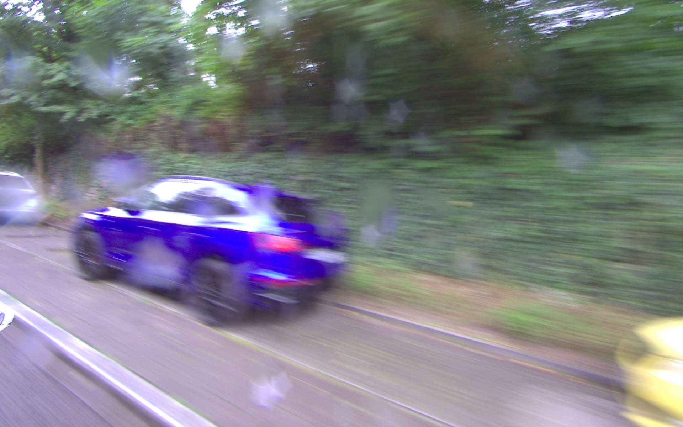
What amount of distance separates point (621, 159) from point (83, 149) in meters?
16.1

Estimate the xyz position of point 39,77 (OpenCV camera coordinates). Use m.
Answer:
(-9.51, -4.38, 11.00)

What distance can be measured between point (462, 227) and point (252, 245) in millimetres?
3599

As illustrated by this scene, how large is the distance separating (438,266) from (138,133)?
9951 millimetres

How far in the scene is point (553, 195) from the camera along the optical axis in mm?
5091

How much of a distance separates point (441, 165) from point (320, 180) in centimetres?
244

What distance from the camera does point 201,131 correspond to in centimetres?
913

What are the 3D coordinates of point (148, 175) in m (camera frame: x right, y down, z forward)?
(-5.83, -1.35, 10.50)

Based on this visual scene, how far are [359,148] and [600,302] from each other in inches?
190

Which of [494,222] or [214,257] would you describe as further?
[494,222]

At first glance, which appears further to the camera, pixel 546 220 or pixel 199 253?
pixel 546 220

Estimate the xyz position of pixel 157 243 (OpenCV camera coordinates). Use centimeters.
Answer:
(-234, 24, 442)

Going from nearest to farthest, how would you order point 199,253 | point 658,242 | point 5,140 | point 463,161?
point 199,253, point 658,242, point 463,161, point 5,140

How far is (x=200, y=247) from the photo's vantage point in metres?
4.00

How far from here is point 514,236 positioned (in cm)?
539

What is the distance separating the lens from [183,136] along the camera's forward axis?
31.4 ft

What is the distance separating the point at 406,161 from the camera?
6564 millimetres

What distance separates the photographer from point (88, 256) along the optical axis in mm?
5269

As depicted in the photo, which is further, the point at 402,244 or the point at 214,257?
the point at 402,244

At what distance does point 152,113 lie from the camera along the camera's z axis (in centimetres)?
1025

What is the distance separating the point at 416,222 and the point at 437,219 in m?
0.39

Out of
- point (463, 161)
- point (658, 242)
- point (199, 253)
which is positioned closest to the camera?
point (199, 253)

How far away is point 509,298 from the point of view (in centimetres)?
513
